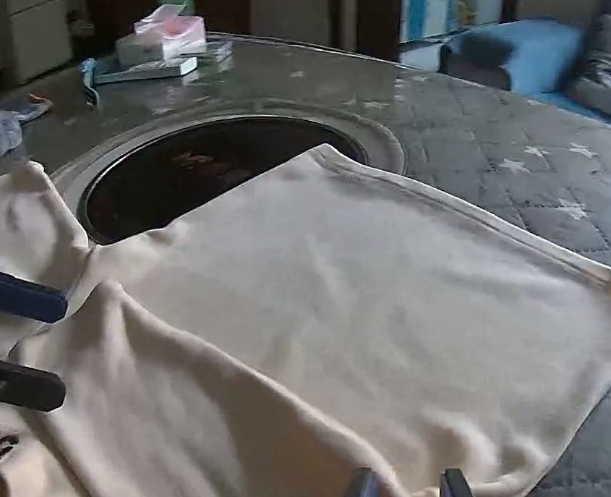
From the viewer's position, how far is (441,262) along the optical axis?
28.8 centimetres

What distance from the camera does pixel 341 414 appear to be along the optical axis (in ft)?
0.69

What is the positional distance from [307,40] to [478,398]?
276.5cm

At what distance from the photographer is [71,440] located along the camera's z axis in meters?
0.20

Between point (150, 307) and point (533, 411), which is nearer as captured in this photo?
point (533, 411)

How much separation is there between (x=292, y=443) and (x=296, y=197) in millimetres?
207

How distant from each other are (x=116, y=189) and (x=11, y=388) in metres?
0.26

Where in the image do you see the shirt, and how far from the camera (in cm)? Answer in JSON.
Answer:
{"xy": [378, 314], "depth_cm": 25.8}

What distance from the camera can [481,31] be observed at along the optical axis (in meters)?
1.36

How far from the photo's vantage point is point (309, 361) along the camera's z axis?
0.24 metres

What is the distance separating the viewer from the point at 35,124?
1.988 feet

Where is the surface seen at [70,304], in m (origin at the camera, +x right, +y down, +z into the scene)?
(-0.133, 0.026, 0.279)

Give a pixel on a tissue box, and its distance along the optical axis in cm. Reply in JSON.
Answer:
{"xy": [168, 32], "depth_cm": 72.7}

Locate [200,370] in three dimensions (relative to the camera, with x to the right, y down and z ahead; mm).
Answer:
(-47, 52, 228)

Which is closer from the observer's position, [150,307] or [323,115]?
[150,307]

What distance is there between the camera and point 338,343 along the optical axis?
9.61 inches

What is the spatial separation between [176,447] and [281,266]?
125 mm

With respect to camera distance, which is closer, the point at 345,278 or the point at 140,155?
the point at 345,278

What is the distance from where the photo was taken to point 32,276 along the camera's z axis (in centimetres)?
32.4
